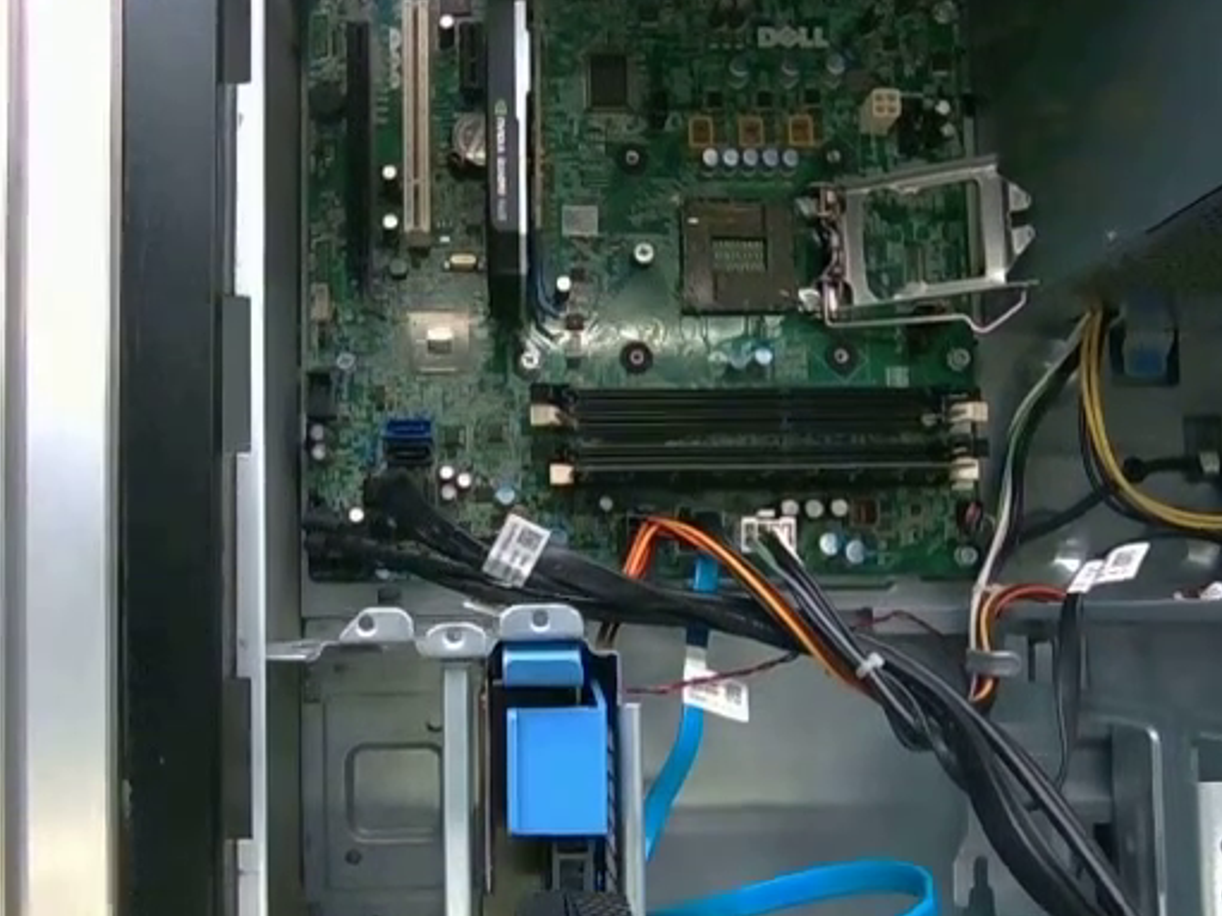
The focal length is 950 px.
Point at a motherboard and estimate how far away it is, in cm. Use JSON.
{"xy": [704, 226], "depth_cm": 34.5}
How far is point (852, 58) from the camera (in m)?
0.350
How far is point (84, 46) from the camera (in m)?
0.368
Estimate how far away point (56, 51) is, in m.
0.367
